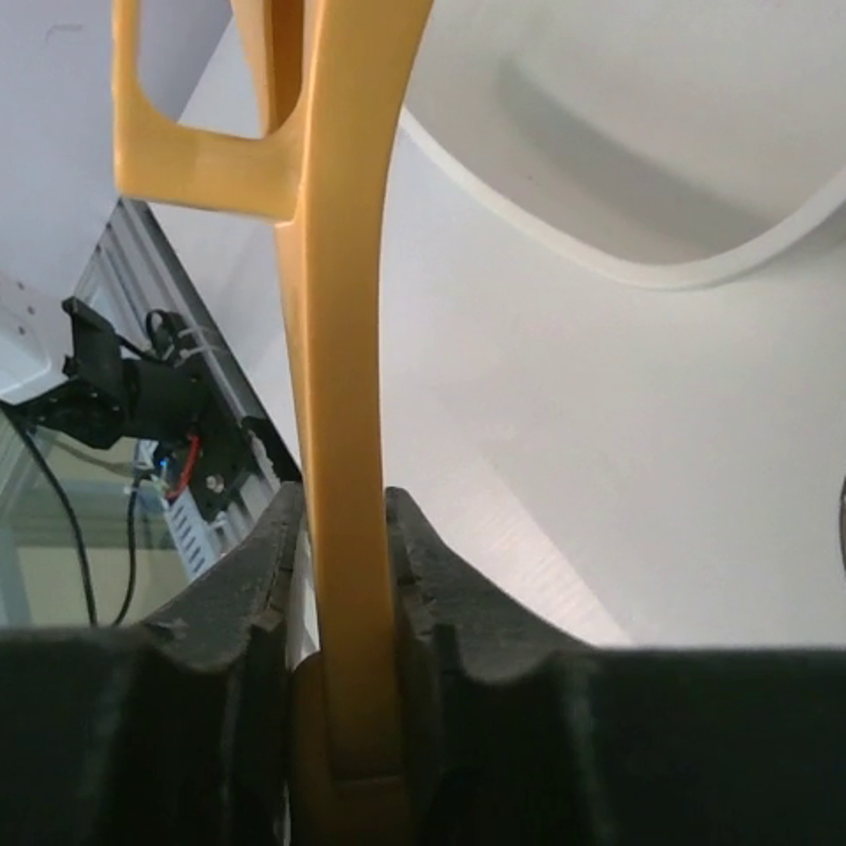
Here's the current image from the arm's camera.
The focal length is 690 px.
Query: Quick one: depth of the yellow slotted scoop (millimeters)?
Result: 68
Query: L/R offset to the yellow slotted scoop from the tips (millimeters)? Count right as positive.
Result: -1
